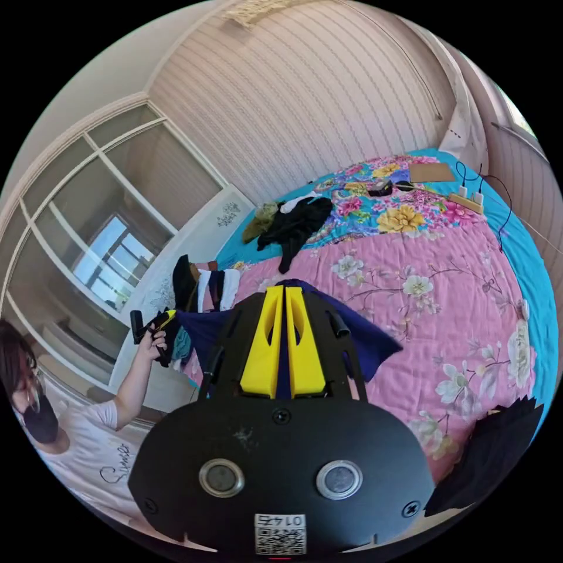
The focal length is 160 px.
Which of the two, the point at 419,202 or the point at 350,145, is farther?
the point at 350,145

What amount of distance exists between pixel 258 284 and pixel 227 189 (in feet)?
5.379

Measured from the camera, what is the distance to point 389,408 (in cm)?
27.9

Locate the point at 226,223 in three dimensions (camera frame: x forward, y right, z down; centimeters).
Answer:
(175.8, -65.2, -74.6)

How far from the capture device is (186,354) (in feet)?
2.793

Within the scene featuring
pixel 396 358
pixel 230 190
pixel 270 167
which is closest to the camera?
pixel 396 358

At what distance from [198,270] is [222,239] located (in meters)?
0.979

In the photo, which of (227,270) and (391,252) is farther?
(227,270)

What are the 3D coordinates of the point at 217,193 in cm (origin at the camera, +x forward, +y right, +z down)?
(172.4, -78.5, -113.9)

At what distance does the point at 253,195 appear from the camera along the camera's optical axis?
1965mm

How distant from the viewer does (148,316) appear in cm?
110.9

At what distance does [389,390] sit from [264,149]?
2107mm

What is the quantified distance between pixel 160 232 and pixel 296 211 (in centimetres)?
134.8

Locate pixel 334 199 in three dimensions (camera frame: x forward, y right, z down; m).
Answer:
(1.037, 0.372, -0.628)

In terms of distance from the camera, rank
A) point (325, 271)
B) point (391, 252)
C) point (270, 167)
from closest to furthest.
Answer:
point (391, 252) < point (325, 271) < point (270, 167)

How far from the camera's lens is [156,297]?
1.180m

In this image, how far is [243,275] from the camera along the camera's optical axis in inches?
42.90

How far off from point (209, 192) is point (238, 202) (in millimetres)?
405

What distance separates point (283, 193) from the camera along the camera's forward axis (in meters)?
1.832

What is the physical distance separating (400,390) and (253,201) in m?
2.348

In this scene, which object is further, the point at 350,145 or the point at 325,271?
the point at 350,145

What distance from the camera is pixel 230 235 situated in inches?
70.19

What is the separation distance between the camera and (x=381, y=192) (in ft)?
2.436
